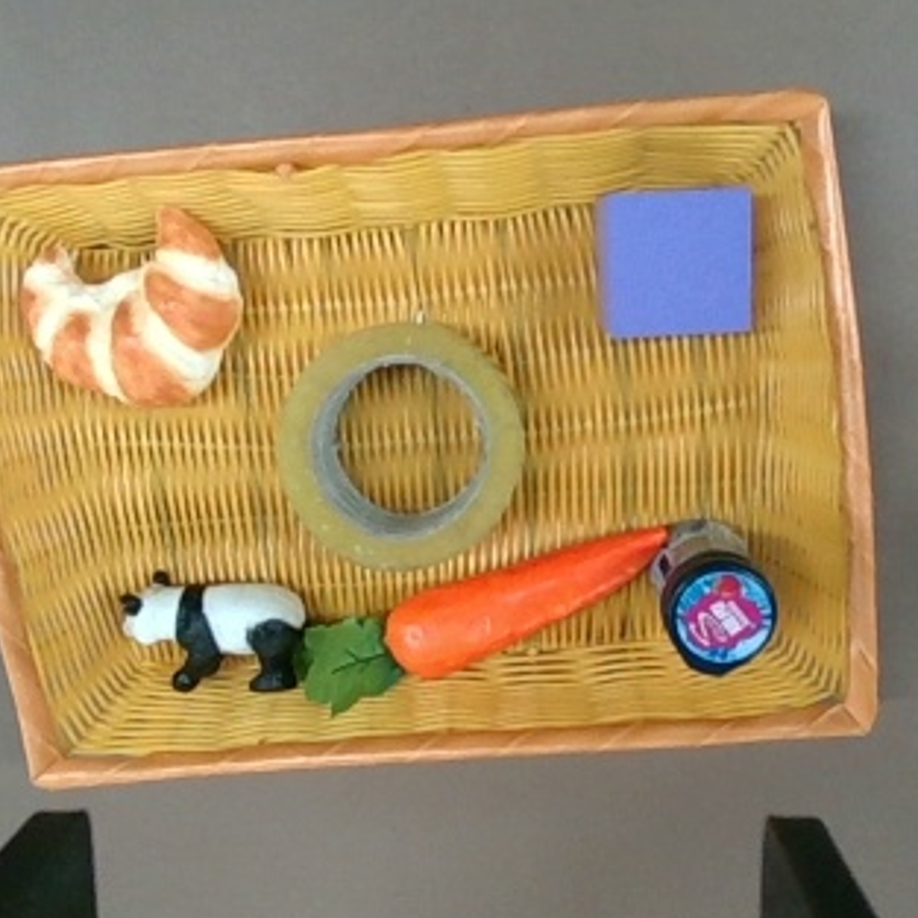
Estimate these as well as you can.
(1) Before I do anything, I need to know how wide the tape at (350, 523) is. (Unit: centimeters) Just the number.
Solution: 10.9
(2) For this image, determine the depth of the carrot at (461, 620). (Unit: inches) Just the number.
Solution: 21.1
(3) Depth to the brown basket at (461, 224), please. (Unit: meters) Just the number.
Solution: 0.541
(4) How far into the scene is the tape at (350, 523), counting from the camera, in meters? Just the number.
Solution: 0.517
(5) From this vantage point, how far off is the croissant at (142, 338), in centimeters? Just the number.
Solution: 50.5
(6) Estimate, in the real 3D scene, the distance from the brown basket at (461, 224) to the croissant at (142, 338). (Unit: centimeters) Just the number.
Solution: 15.7
